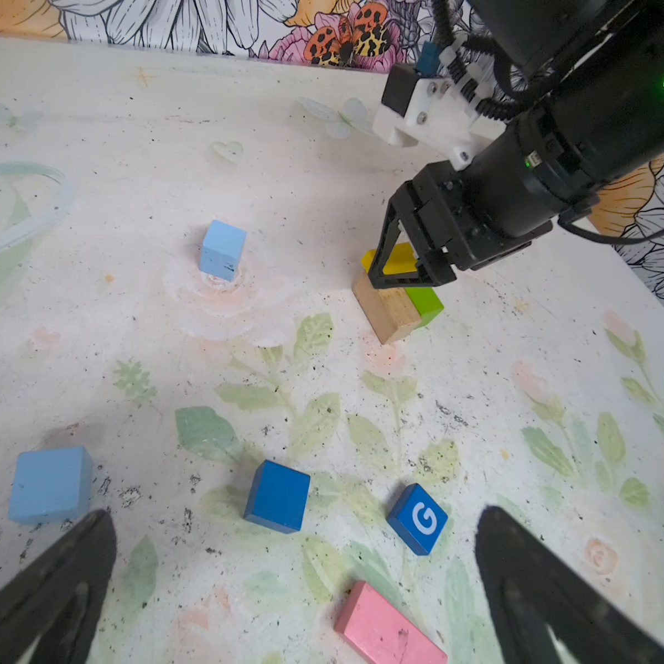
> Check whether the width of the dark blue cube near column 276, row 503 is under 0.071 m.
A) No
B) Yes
B
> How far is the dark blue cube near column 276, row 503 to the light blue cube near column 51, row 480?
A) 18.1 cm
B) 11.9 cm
B
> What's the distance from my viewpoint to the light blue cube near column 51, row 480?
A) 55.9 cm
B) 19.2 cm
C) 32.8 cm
B
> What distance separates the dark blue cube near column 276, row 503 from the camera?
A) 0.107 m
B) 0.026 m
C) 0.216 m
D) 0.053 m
C
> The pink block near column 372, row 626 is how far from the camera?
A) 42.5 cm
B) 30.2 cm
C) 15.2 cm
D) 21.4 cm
D
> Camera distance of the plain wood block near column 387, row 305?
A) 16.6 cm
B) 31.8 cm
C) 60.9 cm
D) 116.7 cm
B
